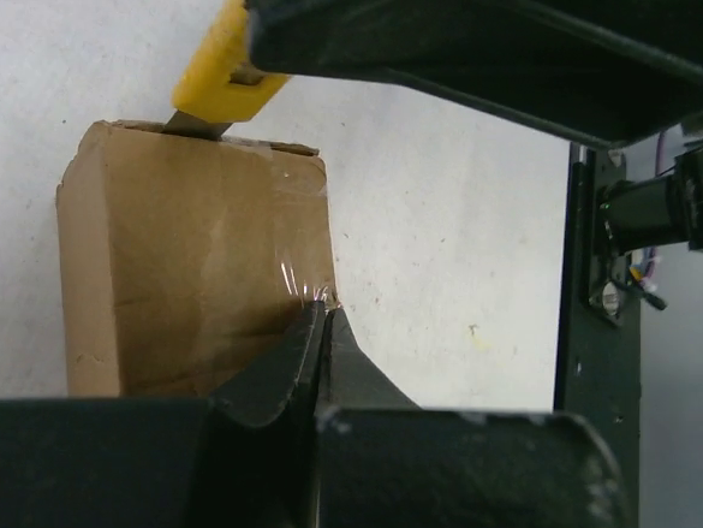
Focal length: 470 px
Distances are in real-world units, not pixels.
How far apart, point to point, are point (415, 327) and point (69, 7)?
22.2 cm.

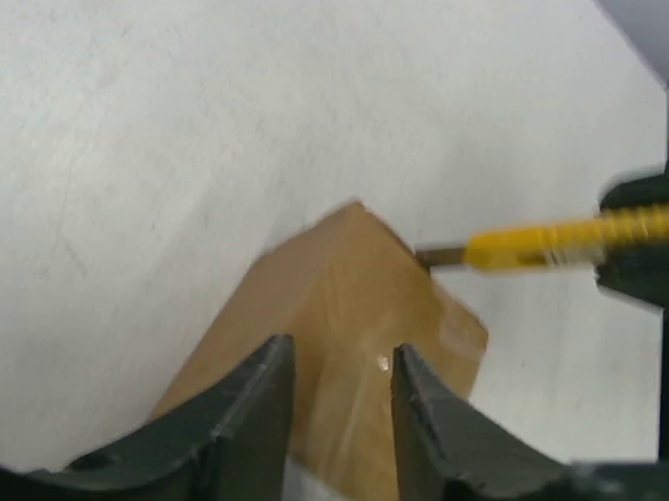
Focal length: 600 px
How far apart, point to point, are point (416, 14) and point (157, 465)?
33.9 cm.

